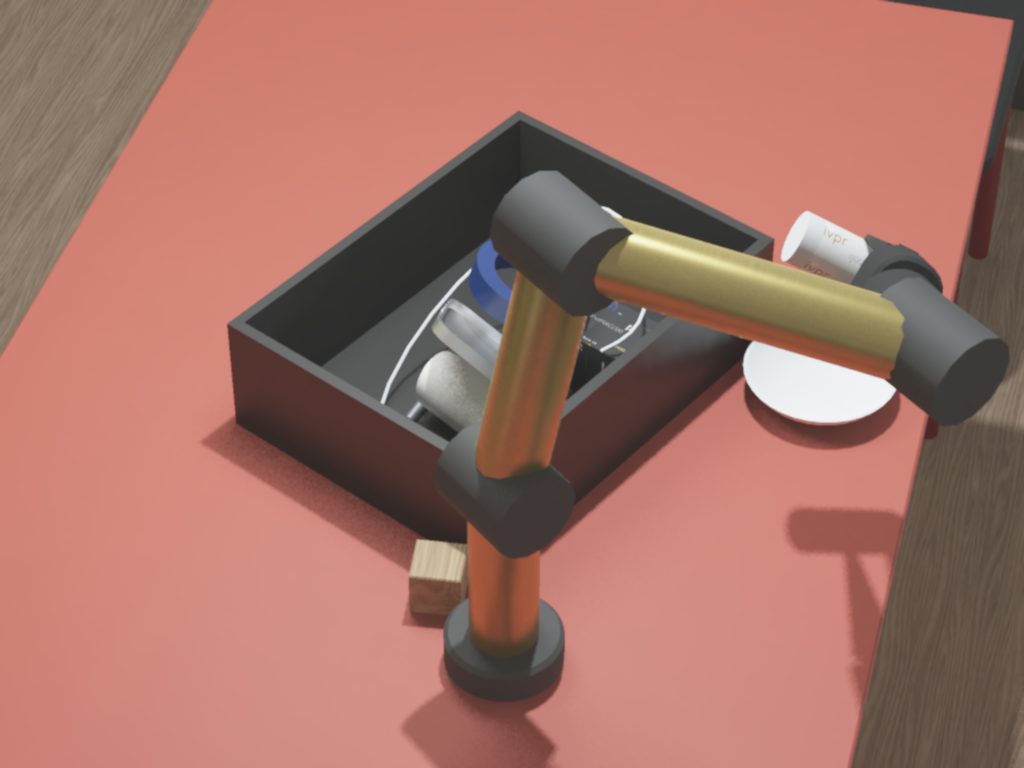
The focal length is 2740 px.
Input: Tell me the distance from the camera to the spot at pixel (967,189). I need it in meters. Round it.
Output: 2.7 meters
Input: Can you tell me whether the cube at (437,577) or the spot at pixel (491,200) is closer to the camera?
Output: the cube at (437,577)
Input: is the camera less than 3.4 meters away from the spot at pixel (464,546)
True or false?
Output: true
Input: Can you tell how far the spot at pixel (621,452) is from the camera (meters)? Round it.
Output: 2.4 meters
Input: Depth to the spot at pixel (614,461), please. I need it in meters. Round it.
Output: 2.4 meters
Input: How far does the camera sit from the spot at pixel (594,333) (meters)? Round it.
Output: 2.4 meters
Input: Find the depth of the spot at pixel (362,245). I need it in meters. Round it.
Output: 2.5 meters
